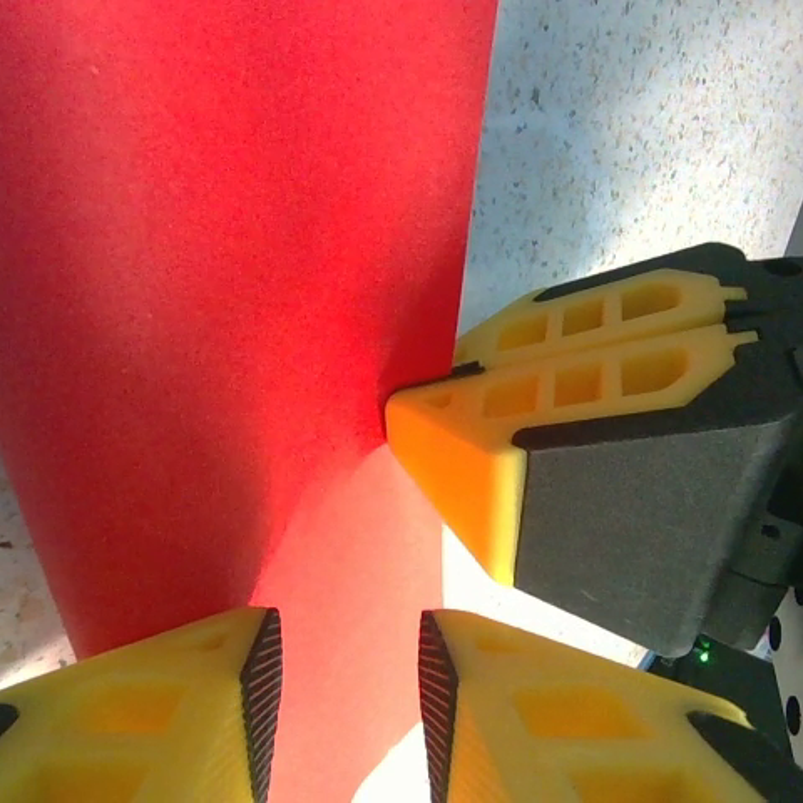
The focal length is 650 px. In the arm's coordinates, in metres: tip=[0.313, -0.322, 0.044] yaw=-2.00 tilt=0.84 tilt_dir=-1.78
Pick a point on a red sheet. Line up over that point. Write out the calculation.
Red sheet: at (191, 208)
Spot straight below the gripper: (250, 579)
Gap right in the image ≈ -0.009 m
Gap up in the image ≈ 0.060 m
Image right, in the arm's axes = (cos(yaw), sin(yaw)) = (cos(-2.00), sin(-2.00)) = (-0.416, -0.909)
Image up, in the arm's axes = (-sin(yaw), cos(yaw)) = (0.909, -0.416)
Move = gap right * image right + gap up * image up = -0.009 * (-0.416, -0.909) + 0.060 * (0.909, -0.416) = (0.058, -0.017) m
New position = tip + move = (0.313, -0.322) + (0.058, -0.017) = (0.371, -0.339) m
Length of the move = sqrt(0.058^2 + (-0.017)^2) = 0.060 m
Lined up already (within 0.02 m)? 0.060 >= 0.02, so no
